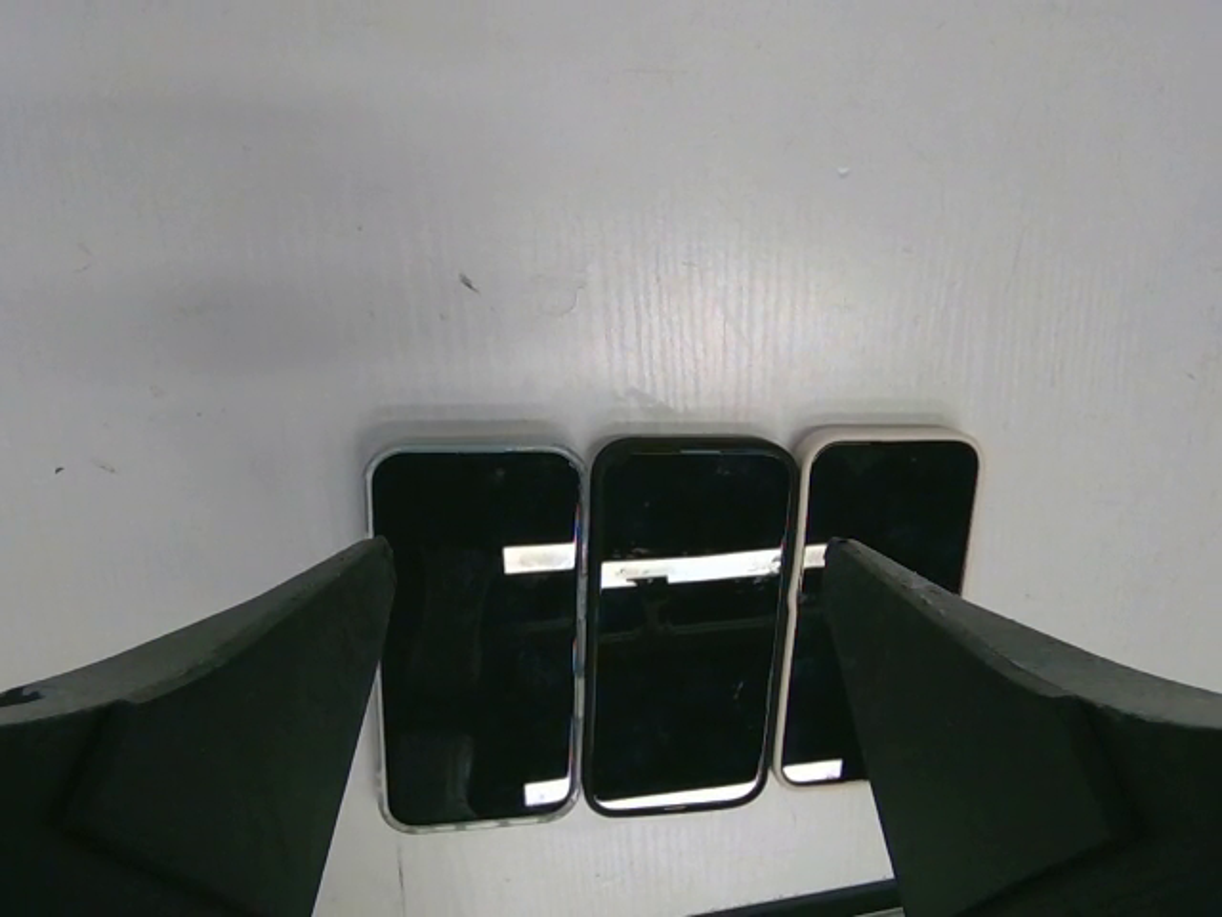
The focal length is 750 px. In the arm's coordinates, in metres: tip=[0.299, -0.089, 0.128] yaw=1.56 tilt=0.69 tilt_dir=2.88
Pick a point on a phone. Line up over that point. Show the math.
Phone: at (690, 514)
Where the gripper would land: (546, 451)
Gap right in the image ~ 0.050 m
Gap up in the image ~ -0.024 m
Image right, in the arm's axes = (cos(yaw), sin(yaw)) = (cos(1.56), sin(1.56)) = (0.011, 1.000)
Image up, in the arm's axes = (-sin(yaw), cos(yaw)) = (-1.000, 0.011)
Move = gap right * image right + gap up * image up = 0.050 * (0.011, 1.000) + (-0.024) * (-1.000, 0.011) = (0.025, 0.050) m
Goal = tip + move = (0.299, -0.089) + (0.025, 0.050) = (0.324, -0.039) m
Distance to move = sqrt(0.025**2 + 0.050**2) = 0.056 m
Lined up before the move (within 0.02 m)? 0.056 >= 0.02, so no
